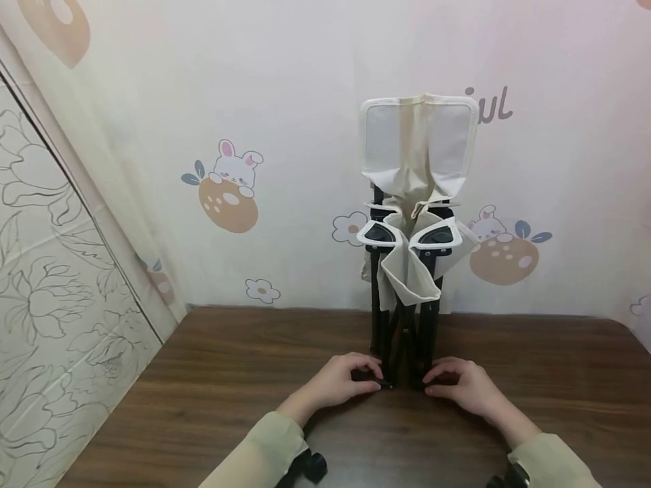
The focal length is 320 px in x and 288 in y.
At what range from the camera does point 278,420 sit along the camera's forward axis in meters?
0.470

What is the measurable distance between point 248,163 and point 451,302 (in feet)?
1.756

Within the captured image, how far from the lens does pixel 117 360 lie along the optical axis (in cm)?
59.5

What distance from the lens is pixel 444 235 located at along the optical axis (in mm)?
391

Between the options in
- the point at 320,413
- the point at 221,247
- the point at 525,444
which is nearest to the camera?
the point at 525,444

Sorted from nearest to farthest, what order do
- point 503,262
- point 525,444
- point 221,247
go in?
point 525,444, point 503,262, point 221,247

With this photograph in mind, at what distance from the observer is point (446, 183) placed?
40.2 centimetres

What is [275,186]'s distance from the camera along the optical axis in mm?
591

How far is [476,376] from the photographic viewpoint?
19.41 inches

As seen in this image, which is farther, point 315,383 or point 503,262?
point 503,262

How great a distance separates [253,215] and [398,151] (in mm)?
336

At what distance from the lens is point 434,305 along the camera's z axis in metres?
0.498

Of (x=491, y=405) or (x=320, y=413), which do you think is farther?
(x=320, y=413)

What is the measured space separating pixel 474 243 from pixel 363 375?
33.5 centimetres

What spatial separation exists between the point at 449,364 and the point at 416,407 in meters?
0.099

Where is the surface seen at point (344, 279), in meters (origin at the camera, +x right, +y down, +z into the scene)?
(0.045, 0.089, 0.715)

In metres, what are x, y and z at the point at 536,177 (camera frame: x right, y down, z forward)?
(0.377, -0.132, 0.534)

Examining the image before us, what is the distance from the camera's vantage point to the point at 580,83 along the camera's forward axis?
0.465m

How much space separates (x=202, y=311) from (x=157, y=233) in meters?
0.250

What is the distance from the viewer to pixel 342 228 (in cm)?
63.4

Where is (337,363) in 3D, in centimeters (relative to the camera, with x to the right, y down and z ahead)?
(2.1, 23.1, 55.0)

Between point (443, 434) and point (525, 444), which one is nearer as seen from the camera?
point (525, 444)

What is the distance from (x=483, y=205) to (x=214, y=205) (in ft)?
1.706
